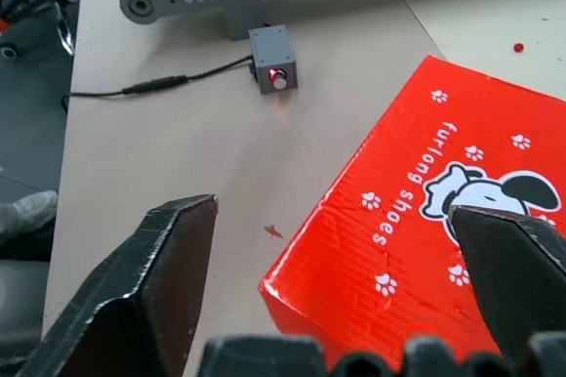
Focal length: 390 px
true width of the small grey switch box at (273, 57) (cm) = 3.9
